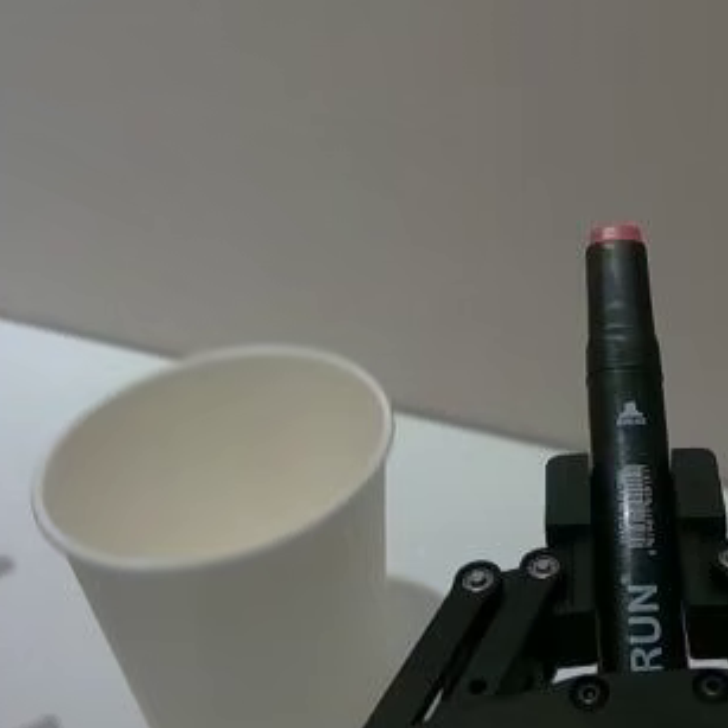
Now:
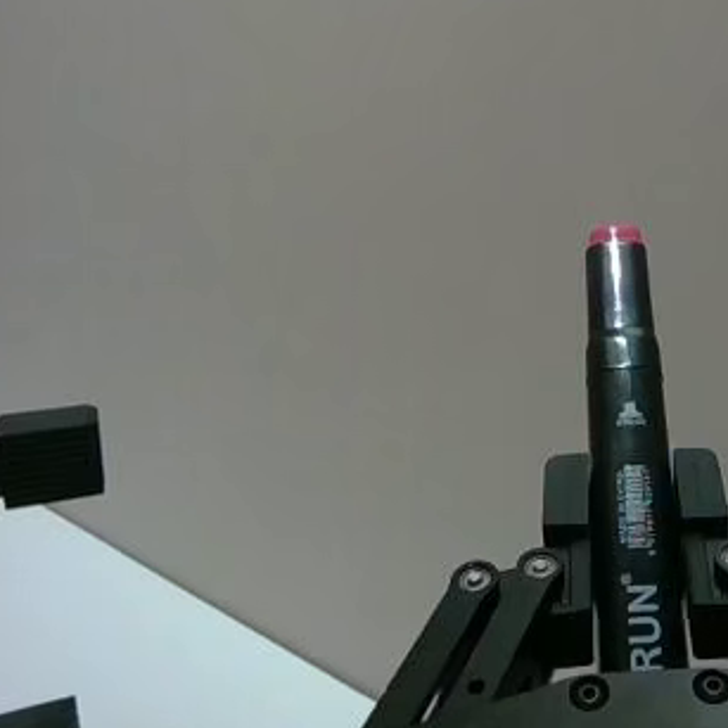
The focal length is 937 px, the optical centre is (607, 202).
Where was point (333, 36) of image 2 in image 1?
out of view
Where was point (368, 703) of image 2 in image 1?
[127, 355]
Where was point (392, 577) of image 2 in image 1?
[118, 258]
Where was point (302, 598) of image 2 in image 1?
[51, 292]
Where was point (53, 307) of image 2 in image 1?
out of view
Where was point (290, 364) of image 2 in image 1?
out of view
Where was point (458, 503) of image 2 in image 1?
[152, 189]
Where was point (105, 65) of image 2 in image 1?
out of view
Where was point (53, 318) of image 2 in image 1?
out of view
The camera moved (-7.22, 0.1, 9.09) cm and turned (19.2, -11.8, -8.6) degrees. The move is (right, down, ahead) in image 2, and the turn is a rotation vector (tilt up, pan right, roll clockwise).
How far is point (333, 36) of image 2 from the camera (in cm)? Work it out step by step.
Match in image 1: out of view, so can't triangulate
Estimated depth ≈ 38.8 cm
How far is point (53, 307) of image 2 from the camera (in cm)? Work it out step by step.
Match in image 1: out of view, so can't triangulate
Estimated depth ≈ 51.4 cm
